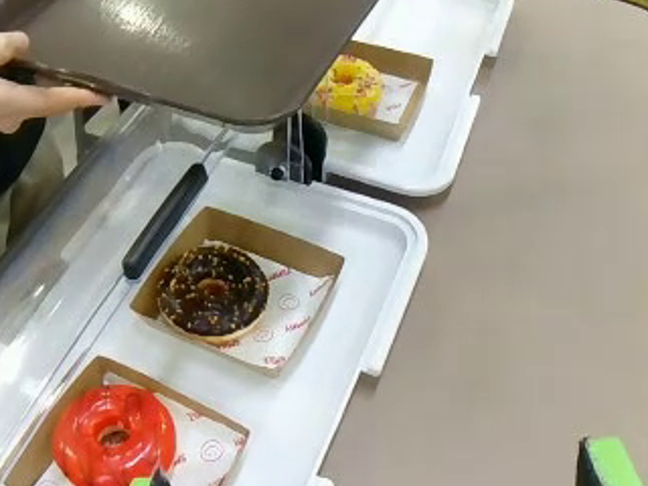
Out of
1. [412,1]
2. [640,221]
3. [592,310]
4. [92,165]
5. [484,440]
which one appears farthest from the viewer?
[412,1]

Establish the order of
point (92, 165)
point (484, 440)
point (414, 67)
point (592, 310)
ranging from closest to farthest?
point (92, 165) < point (484, 440) < point (592, 310) < point (414, 67)

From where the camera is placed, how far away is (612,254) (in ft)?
2.298

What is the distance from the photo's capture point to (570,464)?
55.4 centimetres

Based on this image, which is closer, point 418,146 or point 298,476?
point 298,476

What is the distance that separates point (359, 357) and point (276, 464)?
111 millimetres

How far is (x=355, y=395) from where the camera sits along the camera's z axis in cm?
58.5

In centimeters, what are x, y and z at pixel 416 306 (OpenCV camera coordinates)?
(8.2, 5.6, 64.5)

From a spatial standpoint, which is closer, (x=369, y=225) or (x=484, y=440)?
(x=484, y=440)

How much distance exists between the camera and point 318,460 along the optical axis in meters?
0.523

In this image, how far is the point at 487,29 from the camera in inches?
36.67

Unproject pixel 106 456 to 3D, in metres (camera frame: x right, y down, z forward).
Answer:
(-0.156, 0.153, 0.495)

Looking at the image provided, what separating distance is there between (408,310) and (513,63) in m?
0.420

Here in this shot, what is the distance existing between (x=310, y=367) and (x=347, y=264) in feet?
0.371

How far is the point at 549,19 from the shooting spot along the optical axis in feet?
3.217

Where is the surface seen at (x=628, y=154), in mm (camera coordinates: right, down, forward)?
(355, -103, 803)

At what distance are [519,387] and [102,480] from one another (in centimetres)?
34.4

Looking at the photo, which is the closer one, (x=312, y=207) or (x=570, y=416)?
(x=570, y=416)

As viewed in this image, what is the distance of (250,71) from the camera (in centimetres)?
50.5

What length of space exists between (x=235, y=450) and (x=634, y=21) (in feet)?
2.832

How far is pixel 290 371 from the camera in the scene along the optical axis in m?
0.581

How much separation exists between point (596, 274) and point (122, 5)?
1.643 feet

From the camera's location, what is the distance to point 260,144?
2.395 feet
